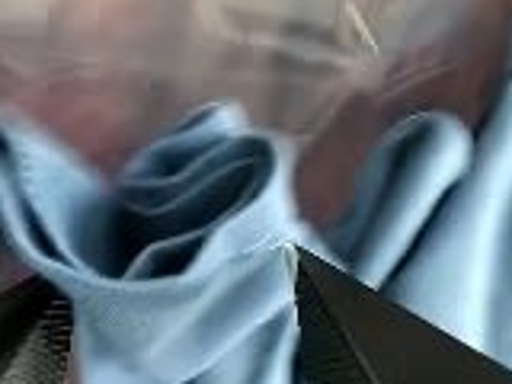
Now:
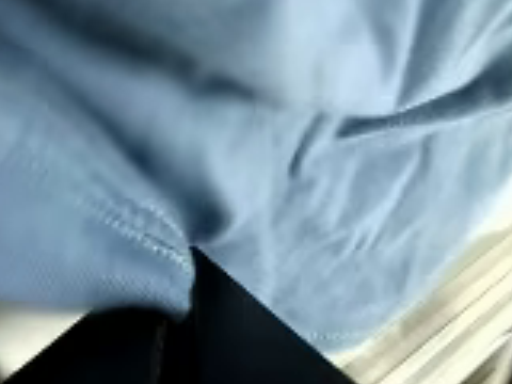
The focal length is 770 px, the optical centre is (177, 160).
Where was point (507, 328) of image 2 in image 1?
out of view
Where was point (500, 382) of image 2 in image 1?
out of view
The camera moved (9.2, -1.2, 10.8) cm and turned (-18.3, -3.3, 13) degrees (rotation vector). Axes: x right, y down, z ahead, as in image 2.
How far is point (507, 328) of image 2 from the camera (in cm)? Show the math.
In image 1: out of view, so can't triangulate
Depth ≈ 39.2 cm
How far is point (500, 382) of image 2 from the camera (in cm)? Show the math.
In image 1: out of view, so can't triangulate
Depth ≈ 44.1 cm
